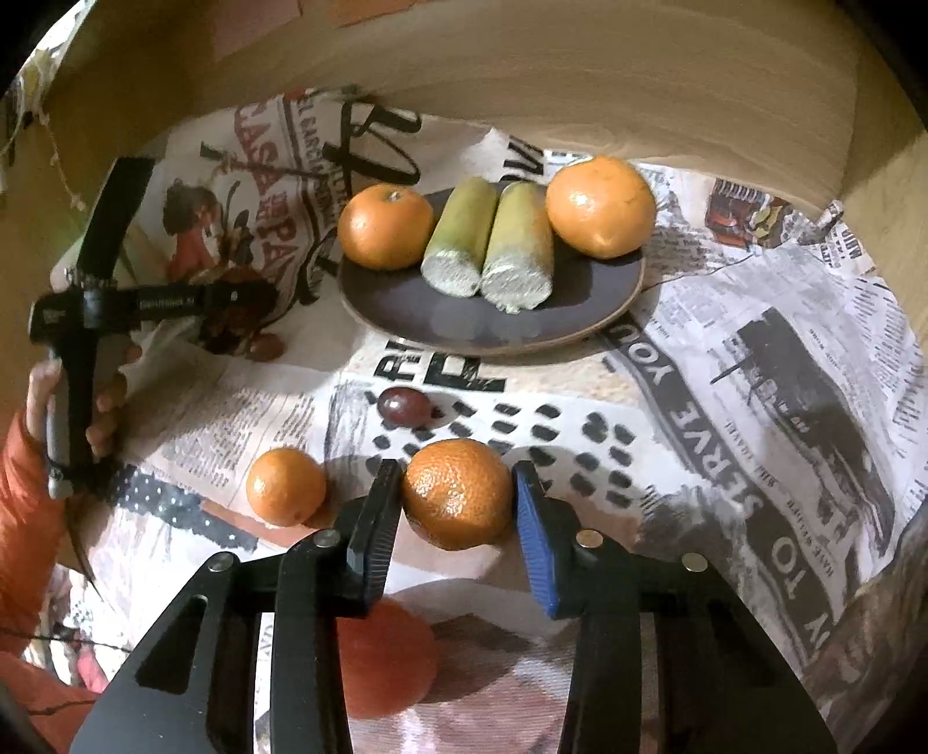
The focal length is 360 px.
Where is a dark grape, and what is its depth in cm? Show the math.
Pixel: (403, 405)
Edge pixels: (377, 408), (435, 408)
Size in the image = 435 - 377 = 58 px
Real size ≈ 2.7 cm
Depth = focal length · real size / size in the image = 360 · 2.7 / 58 = 16.8 cm
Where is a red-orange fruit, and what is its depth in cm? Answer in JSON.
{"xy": [386, 662], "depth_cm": 7.3}
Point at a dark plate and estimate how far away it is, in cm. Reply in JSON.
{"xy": [406, 314], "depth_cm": 19.6}
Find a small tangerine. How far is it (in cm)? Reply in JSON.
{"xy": [286, 486], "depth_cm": 12.2}
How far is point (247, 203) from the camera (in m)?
0.27
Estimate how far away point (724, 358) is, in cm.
15.4
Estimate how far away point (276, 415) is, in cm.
18.0
